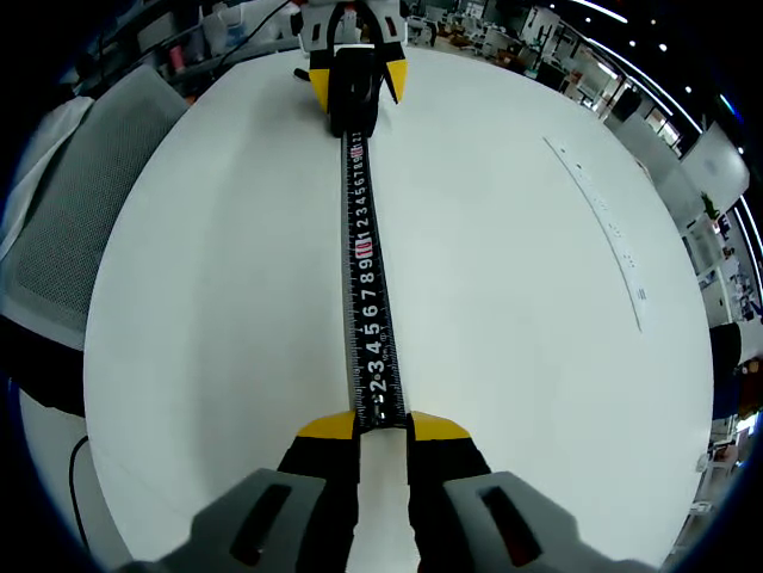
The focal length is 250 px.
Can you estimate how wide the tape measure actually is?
I'd put it at 23 millimeters.
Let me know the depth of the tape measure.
125 millimeters or so.
